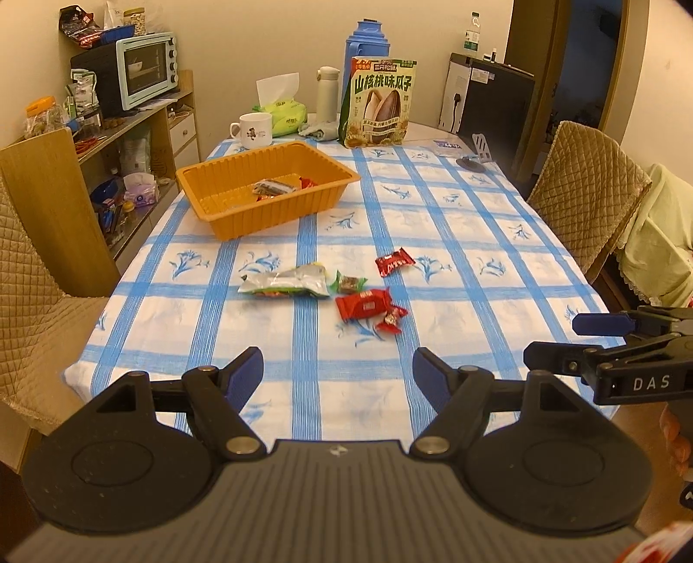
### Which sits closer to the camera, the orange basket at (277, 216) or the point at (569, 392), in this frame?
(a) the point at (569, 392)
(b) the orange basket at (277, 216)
(a)

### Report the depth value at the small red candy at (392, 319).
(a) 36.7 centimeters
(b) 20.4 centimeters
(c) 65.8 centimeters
(a)

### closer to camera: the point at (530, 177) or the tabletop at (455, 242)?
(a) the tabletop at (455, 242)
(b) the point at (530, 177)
(a)

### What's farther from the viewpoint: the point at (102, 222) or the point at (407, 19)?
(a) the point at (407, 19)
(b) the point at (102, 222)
(a)

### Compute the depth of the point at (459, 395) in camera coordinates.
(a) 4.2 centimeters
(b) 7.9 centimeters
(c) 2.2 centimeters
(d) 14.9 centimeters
(b)

